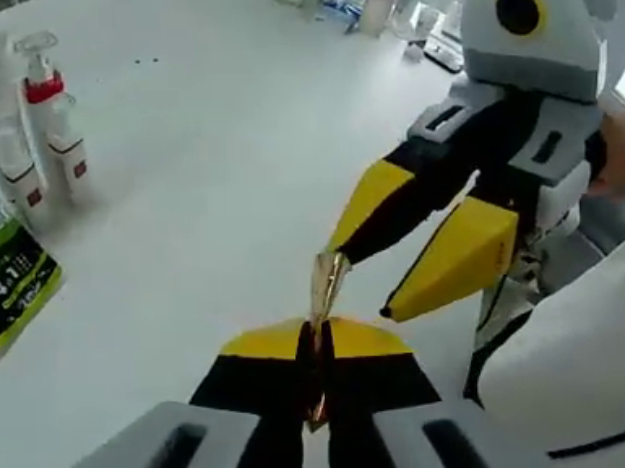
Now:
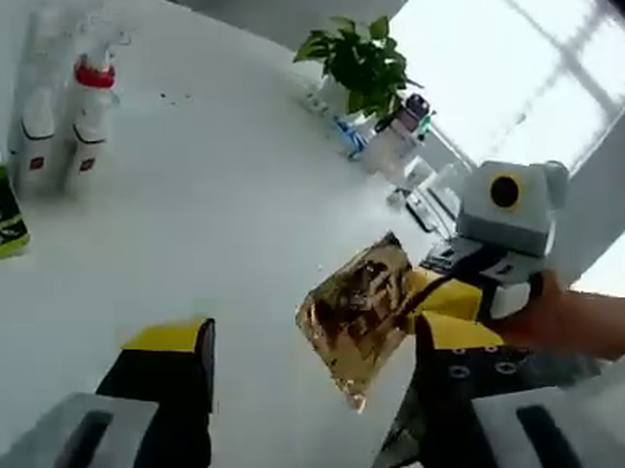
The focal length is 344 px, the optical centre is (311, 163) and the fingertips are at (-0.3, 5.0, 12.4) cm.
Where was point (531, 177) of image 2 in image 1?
out of view
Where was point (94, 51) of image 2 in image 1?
[32, 66]
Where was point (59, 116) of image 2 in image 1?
[34, 142]
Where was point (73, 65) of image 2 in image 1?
[21, 92]
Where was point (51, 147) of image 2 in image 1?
[42, 173]
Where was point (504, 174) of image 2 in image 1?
out of view
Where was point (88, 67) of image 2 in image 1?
[33, 85]
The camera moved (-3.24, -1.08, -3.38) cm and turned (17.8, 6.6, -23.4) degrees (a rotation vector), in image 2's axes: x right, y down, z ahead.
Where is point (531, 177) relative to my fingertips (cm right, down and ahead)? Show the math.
Match in image 1: out of view, so can't triangulate
Depth ≈ 21.4 cm
Right of the camera ≈ 16.1 cm
Down from the camera ≈ 1.0 cm
Offset = (right, down, depth) − fingertips = (16.1, 1.0, 21.4) − (-0.3, 5.0, 12.4) = (16.4, -4.0, 9.0) cm
Would closing now pinch that exact spot? no
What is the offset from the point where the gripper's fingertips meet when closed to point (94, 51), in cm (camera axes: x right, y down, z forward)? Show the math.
Match in image 1: (32, 66)
Lens distortion: too large to triangulate
Depth ≈ 24.4 cm
Right of the camera ≈ -18.8 cm
Down from the camera ≈ -9.8 cm
Offset = (right, down, depth) − fingertips = (-18.8, -9.8, 24.4) − (-0.3, 5.0, 12.4) = (-18.5, -14.8, 12.0) cm
Would closing now pinch that exact spot? no
